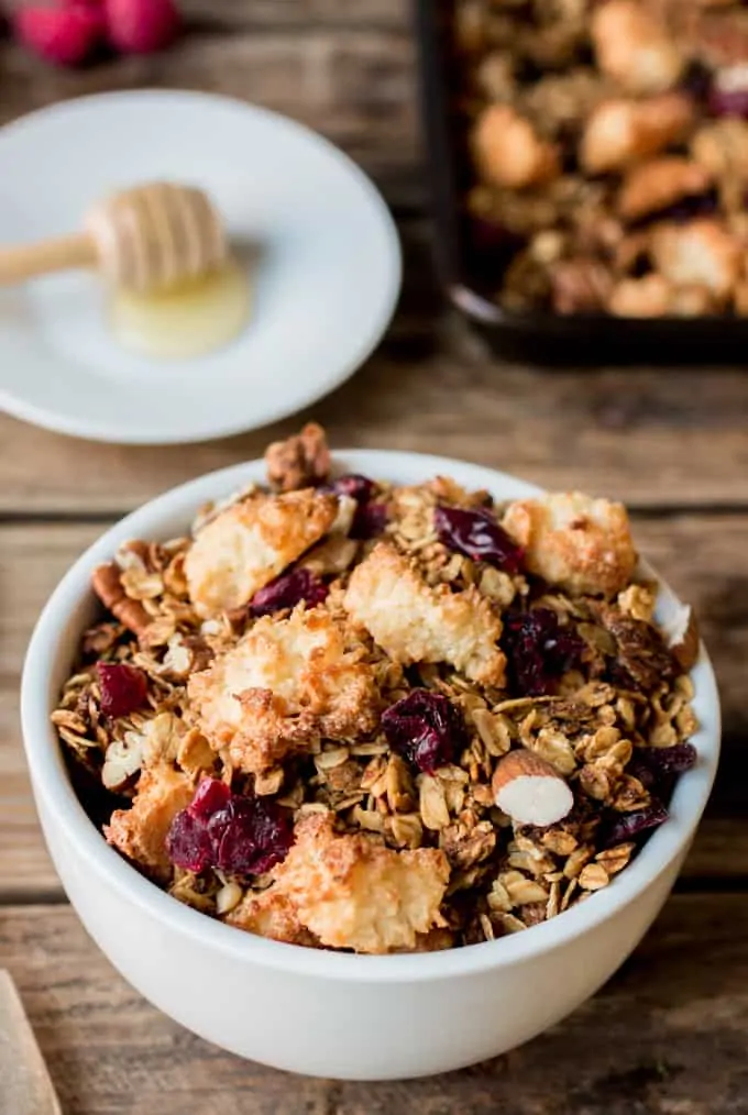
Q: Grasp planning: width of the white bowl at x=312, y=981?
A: 10.8 centimetres
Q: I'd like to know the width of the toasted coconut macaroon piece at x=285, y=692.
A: 3.0 centimetres
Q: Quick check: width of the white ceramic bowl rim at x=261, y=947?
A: 11.5 centimetres
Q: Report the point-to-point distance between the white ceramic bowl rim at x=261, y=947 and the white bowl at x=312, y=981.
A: 1.0 centimetres
